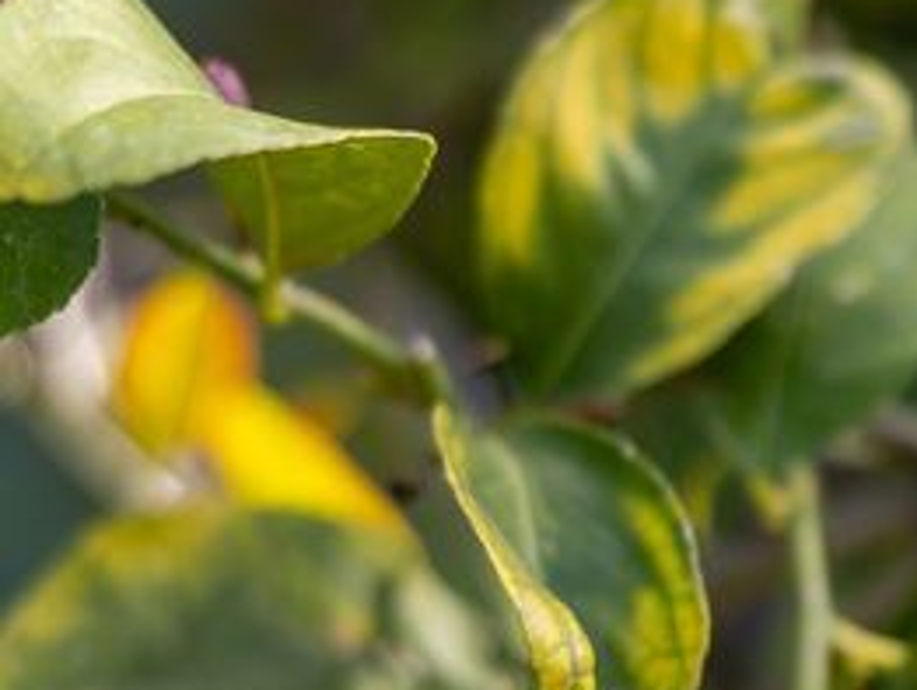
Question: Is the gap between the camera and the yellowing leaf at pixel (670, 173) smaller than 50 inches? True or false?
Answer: True.

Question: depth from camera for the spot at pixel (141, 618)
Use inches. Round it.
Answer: 27

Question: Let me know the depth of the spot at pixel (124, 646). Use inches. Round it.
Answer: 27

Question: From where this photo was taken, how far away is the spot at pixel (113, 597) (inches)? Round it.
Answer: 27

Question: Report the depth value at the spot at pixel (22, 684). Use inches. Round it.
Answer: 27

